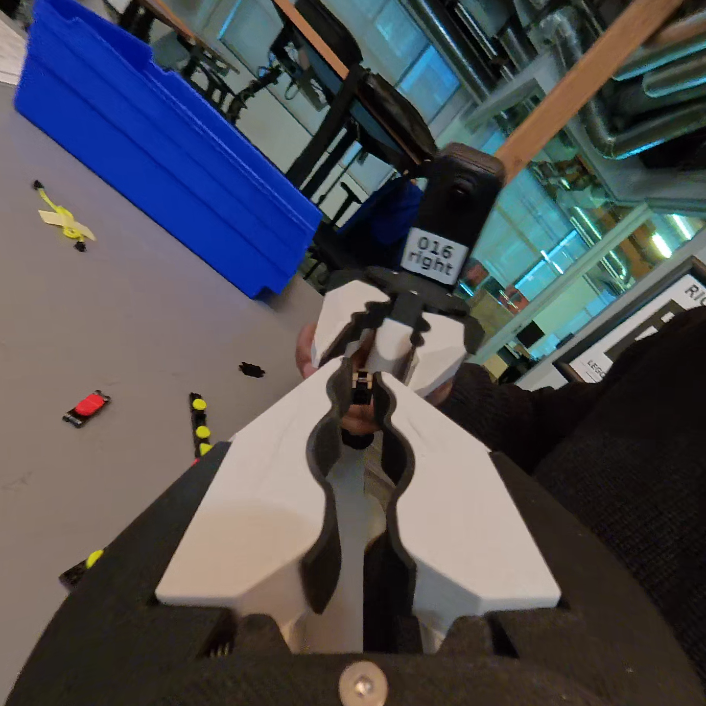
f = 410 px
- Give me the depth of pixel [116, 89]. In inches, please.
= 16.2
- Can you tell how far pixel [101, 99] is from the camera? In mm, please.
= 415
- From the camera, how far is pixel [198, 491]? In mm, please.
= 81
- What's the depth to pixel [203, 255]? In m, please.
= 0.473
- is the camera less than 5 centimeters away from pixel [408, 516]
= no
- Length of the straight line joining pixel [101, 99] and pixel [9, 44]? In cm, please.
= 24.2
